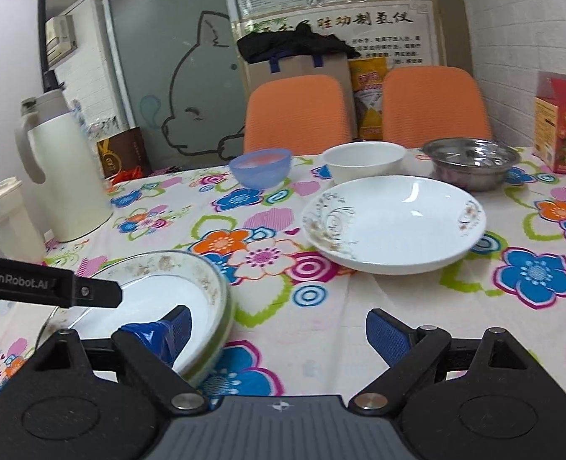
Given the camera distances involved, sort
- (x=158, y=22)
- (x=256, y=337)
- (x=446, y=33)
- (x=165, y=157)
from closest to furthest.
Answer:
(x=256, y=337), (x=446, y=33), (x=158, y=22), (x=165, y=157)

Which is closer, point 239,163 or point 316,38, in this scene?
point 239,163

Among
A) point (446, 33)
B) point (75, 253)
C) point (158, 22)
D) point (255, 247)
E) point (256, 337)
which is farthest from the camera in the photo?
point (158, 22)

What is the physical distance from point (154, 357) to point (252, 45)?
1363 millimetres

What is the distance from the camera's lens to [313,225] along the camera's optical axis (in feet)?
1.006

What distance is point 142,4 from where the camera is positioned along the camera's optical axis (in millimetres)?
1284

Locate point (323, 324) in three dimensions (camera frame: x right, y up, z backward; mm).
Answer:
(29, -68, -218)

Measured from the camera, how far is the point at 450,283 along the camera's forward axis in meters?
0.224

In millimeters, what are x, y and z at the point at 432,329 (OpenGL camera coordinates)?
(48, -32, -90)

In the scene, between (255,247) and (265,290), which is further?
(255,247)

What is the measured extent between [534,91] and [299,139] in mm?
789

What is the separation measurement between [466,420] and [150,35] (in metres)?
1.907

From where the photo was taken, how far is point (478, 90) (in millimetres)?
799

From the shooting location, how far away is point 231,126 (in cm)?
158.4

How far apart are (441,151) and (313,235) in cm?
26.6

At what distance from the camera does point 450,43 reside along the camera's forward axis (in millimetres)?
1080

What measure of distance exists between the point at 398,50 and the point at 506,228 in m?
1.243

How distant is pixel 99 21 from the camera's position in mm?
1349

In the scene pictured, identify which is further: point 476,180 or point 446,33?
point 446,33

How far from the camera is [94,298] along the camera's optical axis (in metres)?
0.154

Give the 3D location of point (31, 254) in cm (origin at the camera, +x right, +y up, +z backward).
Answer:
(-39.5, -3.7, -37.3)

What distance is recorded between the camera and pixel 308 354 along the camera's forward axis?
195 millimetres

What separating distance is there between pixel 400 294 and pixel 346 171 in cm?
18.4
